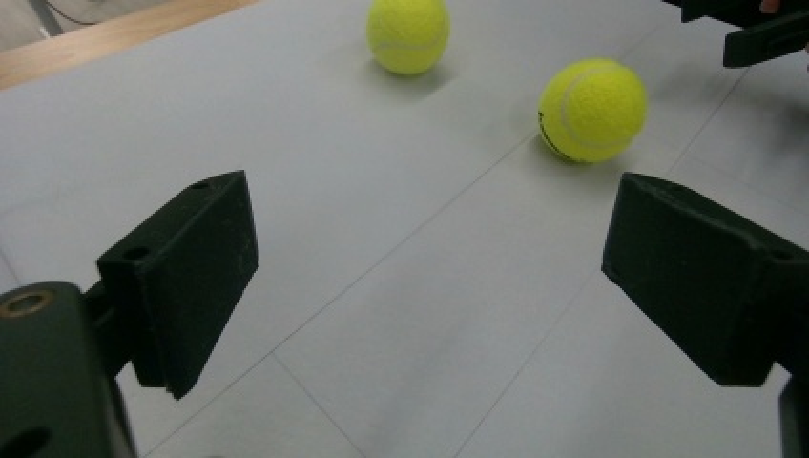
[request] What does the fuzzy yellow-green tennis ball at 594,96 measure across in centimetres? Leave out the unit.
[reply] 6.3
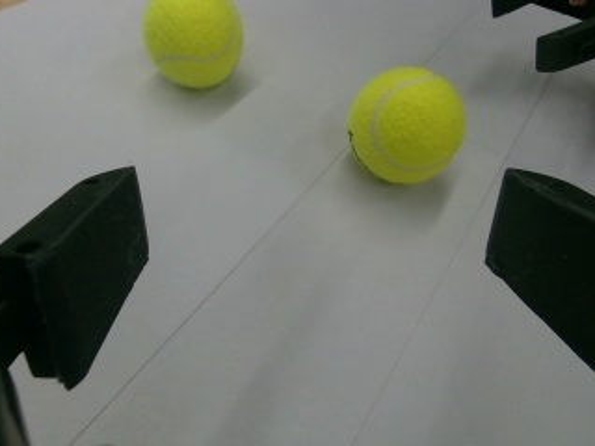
[request] What does the tennis ball at 406,125 measure across in centimetres? Leave out the unit.
[reply] 6.2
